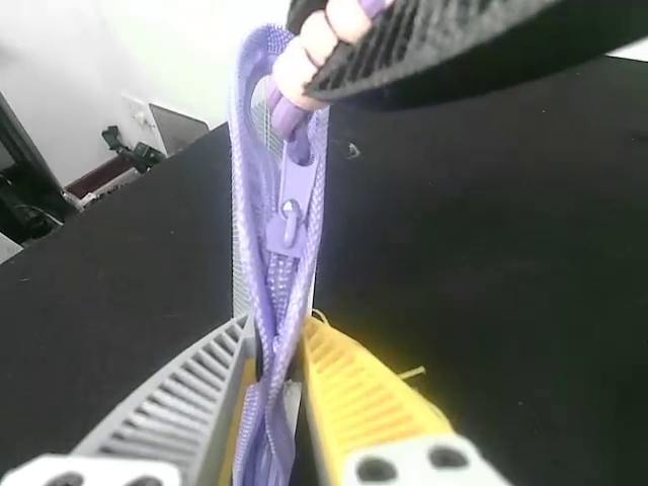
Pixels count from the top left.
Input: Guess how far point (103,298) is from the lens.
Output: It's 15.1 inches away.
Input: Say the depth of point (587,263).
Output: Roughly 12.7 inches from the viewpoint.
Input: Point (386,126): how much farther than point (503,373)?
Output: Close to 8.3 inches.
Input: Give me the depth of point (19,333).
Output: Point (19,333) sits about 14.6 inches away.
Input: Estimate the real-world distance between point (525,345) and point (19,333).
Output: ~14.8 inches
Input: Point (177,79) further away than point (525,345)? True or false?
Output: true
